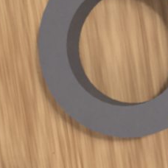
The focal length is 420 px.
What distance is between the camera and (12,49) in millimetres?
313

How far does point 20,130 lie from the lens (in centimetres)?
31.4

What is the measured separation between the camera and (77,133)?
0.983 ft

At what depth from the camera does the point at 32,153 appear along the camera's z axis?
0.312m
